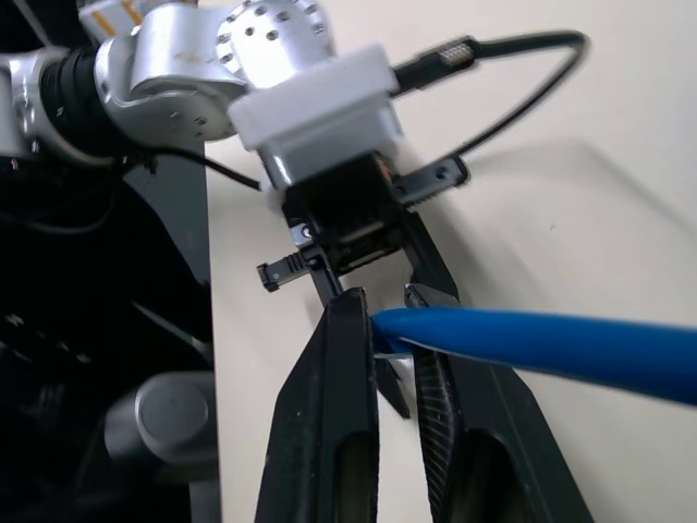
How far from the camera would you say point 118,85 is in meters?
0.20

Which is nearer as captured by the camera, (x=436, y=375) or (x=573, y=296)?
(x=436, y=375)

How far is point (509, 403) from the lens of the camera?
6.4cm

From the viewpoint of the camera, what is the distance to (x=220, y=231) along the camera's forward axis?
298 millimetres

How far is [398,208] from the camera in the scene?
172 millimetres

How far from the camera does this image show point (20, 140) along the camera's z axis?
0.24 metres

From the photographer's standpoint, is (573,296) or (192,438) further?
(192,438)

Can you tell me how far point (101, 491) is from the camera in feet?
1.14

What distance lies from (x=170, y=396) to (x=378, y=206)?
30.0 centimetres

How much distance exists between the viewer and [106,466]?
0.35 metres

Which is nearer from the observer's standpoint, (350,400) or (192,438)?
(350,400)

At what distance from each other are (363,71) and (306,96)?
19 millimetres

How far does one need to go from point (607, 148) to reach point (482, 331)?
22.5cm

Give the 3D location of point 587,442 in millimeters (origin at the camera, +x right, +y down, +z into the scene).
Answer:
(94, 70, 164)

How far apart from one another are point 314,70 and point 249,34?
0.07m

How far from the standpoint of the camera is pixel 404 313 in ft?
0.25

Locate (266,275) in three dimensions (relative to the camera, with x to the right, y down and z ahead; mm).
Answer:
(-34, 6, 193)
